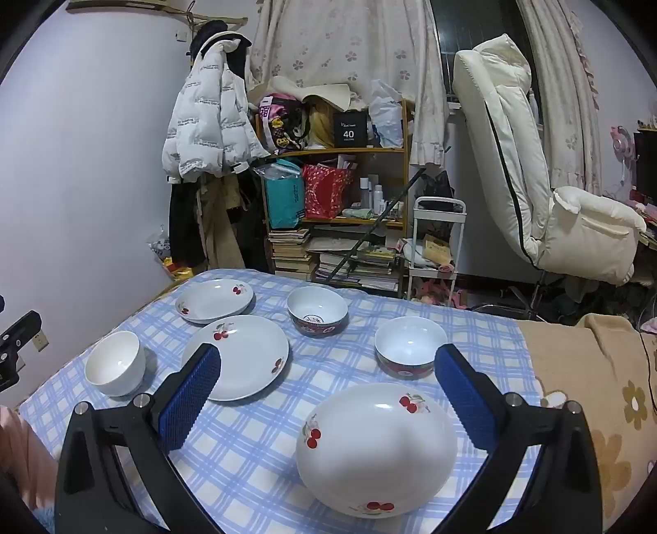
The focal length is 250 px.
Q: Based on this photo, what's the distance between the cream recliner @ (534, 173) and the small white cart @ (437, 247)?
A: 506 millimeters
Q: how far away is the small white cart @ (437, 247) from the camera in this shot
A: 935 millimeters
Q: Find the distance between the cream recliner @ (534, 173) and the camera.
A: 473 millimeters
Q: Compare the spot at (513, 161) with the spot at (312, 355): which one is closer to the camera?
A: The spot at (312, 355)
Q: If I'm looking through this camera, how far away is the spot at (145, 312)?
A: 537 millimeters
